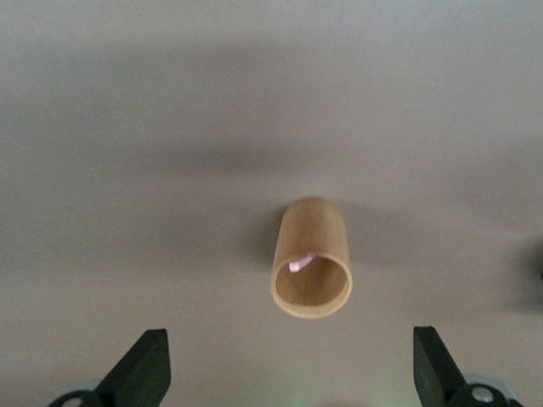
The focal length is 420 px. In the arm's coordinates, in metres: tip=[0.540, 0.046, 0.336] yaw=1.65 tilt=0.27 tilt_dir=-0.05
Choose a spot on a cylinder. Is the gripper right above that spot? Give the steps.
Cylinder: at (311, 281)
Where the gripper would land: (317, 123)
Gap right in the image ~ -0.007 m
Gap up in the image ~ -0.173 m
Image right, in the arm's axes = (cos(yaw), sin(yaw)) = (cos(1.65), sin(1.65)) = (-0.079, 0.997)
Image up, in the arm's axes = (-sin(yaw), cos(yaw)) = (-0.997, -0.079)
Move = gap right * image right + gap up * image up = -0.007 * (-0.079, 0.997) + (-0.173) * (-0.997, -0.079) = (0.173, 0.007) m
New position = tip + move = (0.540, 0.046) + (0.173, 0.007) = (0.713, 0.053) m
Length of the move = sqrt(0.173**2 + 0.007**2) = 0.173 m
Lined up (within 0.02 m)? 0.173 >= 0.02, so no
